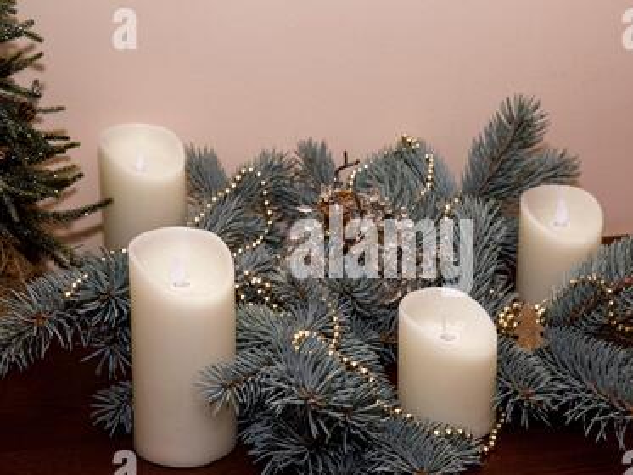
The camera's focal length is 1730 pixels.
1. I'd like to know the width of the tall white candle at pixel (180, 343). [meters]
Somewhere near 0.07 meters.
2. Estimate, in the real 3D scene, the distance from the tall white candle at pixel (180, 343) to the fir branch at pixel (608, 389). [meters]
Around 0.32 meters, point to point.
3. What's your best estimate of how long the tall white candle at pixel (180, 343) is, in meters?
around 0.17 meters
